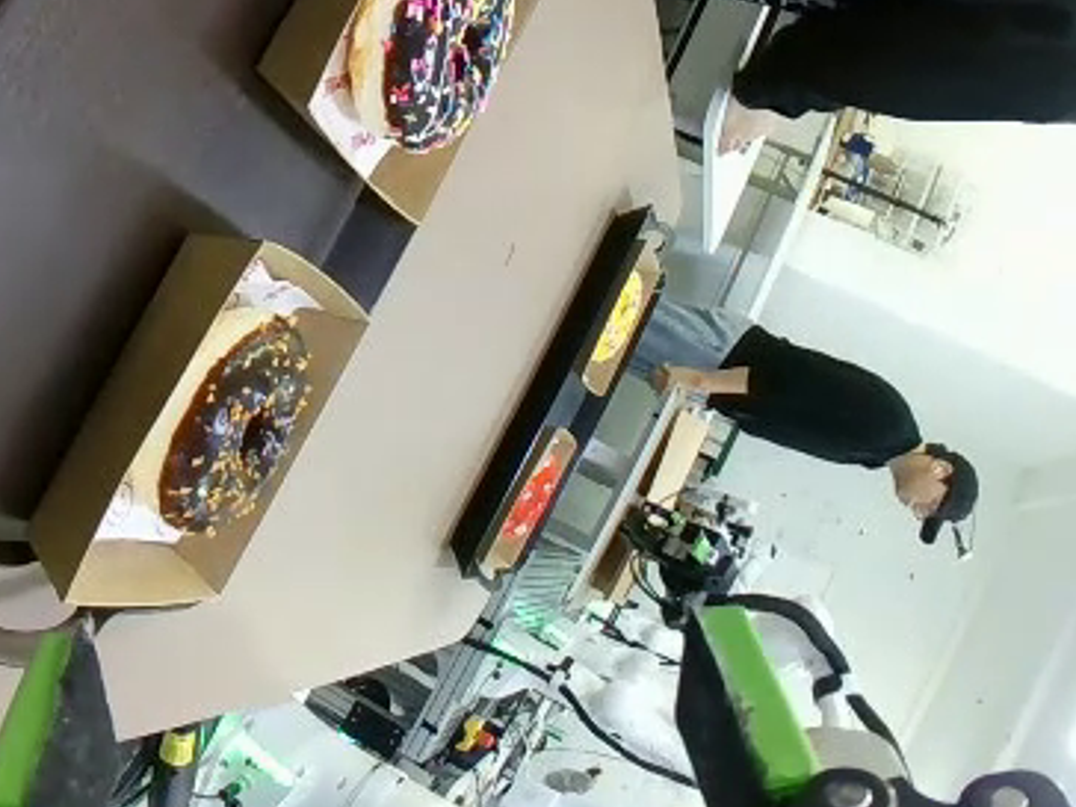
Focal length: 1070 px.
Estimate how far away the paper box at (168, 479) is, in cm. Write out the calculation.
True size: about 14.9 cm
Edge pixels: (100, 605), (291, 255)
Size in the image = sqrt((291 - 100)^2 + (605 - 255)^2) = 399 px
Distance from the camera = focal length * true size / size in the image = 1070 * 14.9 / 399 = 40.0 cm
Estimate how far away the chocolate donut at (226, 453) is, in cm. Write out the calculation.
True size: about 9.1 cm
Edge pixels: (179, 526), (296, 327)
Size in the image = sqrt((296 - 179)^2 + (526 - 327)^2) = 231 px
Distance from the camera = focal length * true size / size in the image = 1070 * 9.1 / 231 = 42.2 cm
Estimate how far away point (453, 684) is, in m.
2.53
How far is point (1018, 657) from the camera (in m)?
4.27
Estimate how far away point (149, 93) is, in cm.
32.7
